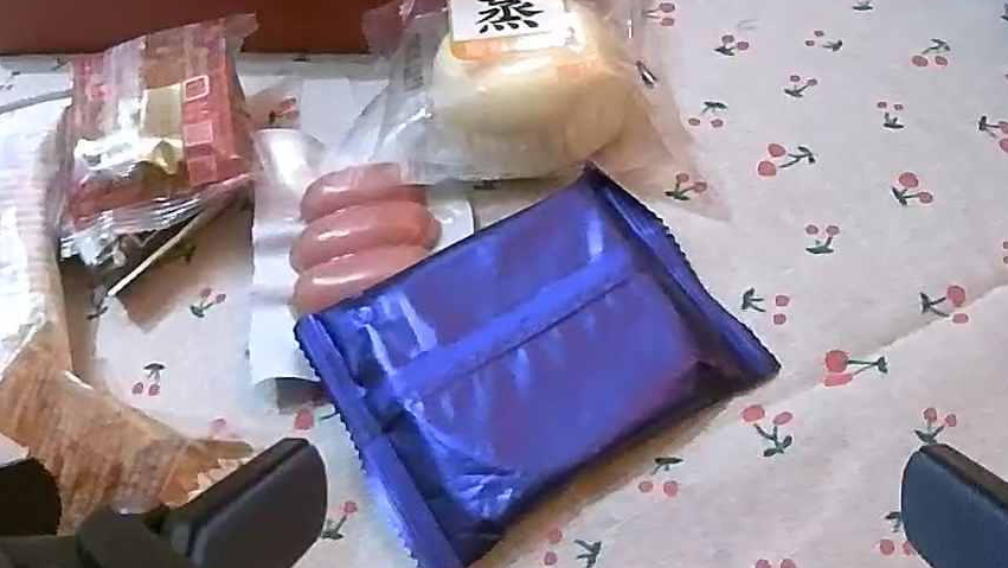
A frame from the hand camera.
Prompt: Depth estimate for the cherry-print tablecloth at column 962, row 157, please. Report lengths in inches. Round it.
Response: About 11 inches.

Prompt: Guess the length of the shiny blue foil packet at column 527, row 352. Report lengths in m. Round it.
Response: It comes to about 0.10 meters.

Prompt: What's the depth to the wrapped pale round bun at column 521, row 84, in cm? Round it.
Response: Around 24 centimeters.

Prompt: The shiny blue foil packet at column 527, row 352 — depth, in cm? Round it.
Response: Maybe 22 centimeters.

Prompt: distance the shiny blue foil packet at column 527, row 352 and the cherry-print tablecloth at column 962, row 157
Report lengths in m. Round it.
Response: Looks like 0.15 meters.

